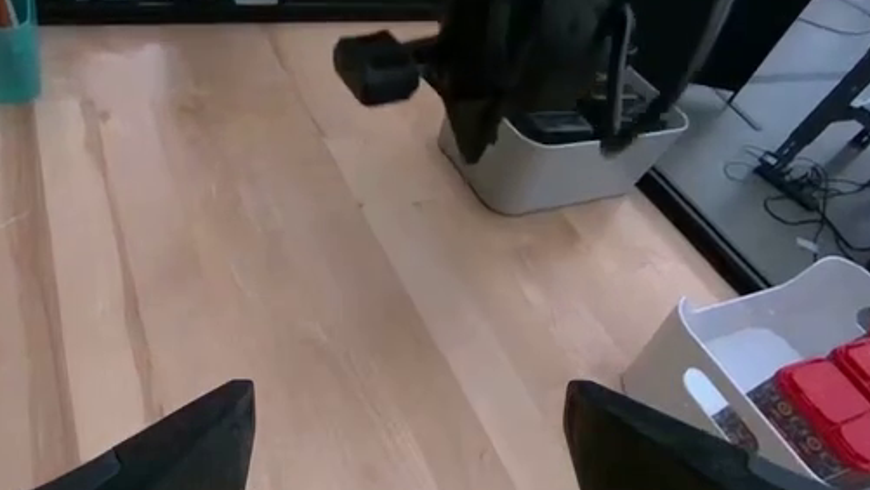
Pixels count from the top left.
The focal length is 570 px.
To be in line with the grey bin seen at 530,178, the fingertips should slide 13 centimetres right.
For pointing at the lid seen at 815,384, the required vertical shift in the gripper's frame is down.
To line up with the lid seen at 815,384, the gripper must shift right.
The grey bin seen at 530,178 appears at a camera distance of 47 centimetres.
